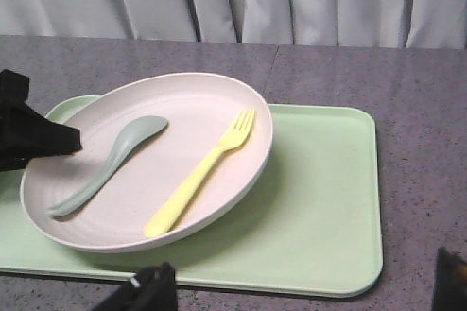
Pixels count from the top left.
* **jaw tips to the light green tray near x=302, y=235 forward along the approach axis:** 26 centimetres
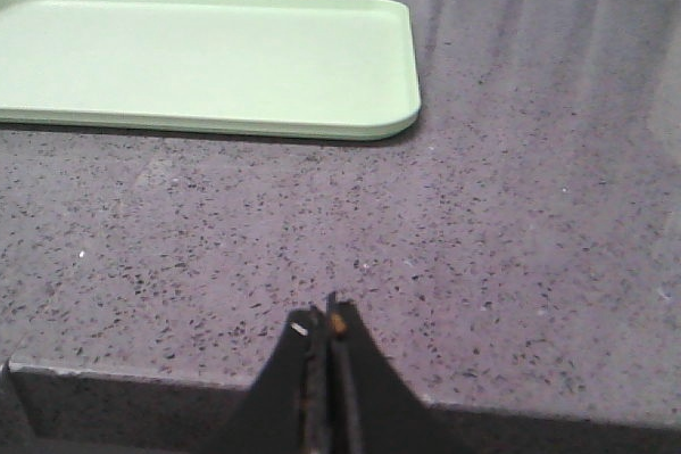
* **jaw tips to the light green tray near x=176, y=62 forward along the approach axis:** 31 centimetres
